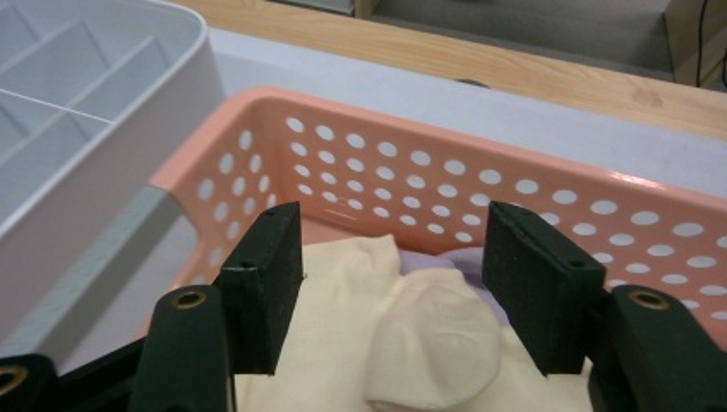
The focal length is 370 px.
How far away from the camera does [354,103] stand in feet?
0.941

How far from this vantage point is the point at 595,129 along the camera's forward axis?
268 mm

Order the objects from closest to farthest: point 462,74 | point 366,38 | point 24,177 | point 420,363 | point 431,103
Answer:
point 420,363 < point 24,177 < point 431,103 < point 462,74 < point 366,38

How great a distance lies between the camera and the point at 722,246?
14.1 centimetres

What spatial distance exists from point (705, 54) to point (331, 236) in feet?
4.825

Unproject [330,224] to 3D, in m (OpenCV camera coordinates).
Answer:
(-0.019, 0.011, 0.220)

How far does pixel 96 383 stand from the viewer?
0.061 metres

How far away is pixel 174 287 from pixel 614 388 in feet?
0.482

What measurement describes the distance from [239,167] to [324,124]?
0.142ft

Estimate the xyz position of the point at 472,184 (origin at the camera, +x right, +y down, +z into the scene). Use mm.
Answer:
(48, -9, 161)

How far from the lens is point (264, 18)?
391 mm

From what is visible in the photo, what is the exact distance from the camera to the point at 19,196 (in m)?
0.189

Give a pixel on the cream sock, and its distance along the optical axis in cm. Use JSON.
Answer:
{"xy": [429, 342], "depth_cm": 13.8}

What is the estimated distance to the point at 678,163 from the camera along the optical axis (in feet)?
0.819

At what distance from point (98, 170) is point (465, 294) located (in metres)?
0.166

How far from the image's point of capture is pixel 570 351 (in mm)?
72

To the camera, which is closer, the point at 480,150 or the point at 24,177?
the point at 480,150
